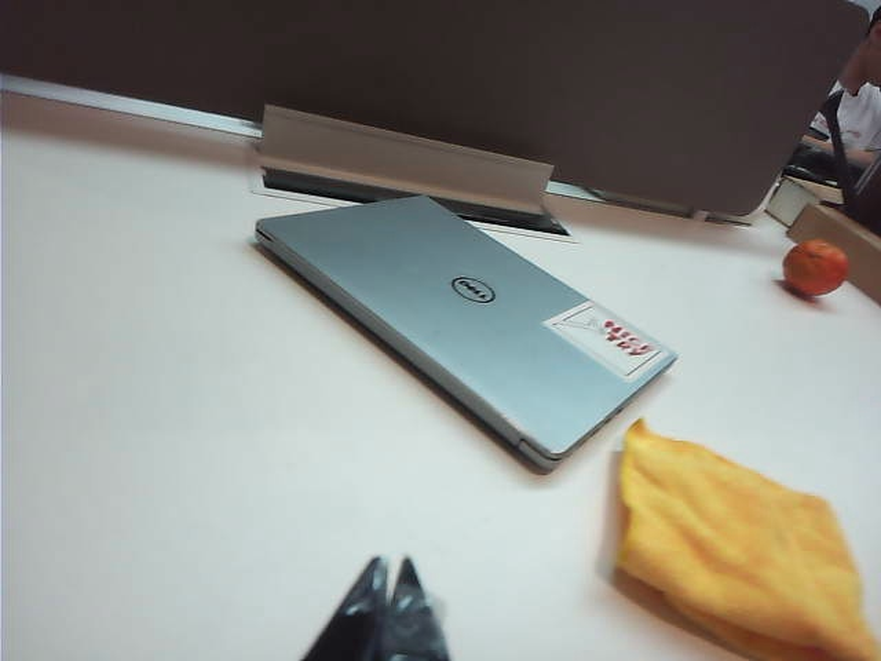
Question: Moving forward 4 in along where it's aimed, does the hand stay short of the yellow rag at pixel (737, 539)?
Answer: Yes

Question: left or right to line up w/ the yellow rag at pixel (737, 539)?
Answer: Pretty sure it's right.

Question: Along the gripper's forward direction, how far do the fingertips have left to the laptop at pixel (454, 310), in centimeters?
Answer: 39.5 cm from the fingertips.

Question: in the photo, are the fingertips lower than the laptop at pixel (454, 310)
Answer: Yes.

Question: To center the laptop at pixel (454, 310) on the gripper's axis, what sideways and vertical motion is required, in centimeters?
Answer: Aligning the claw with the laptop at pixel (454, 310) in the end effector's frame takes 0.8 cm right and 15.5 cm down.

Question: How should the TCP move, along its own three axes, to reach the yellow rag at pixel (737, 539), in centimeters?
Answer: It's 18.5 cm right, 22.4 cm down and 21.8 cm forward.

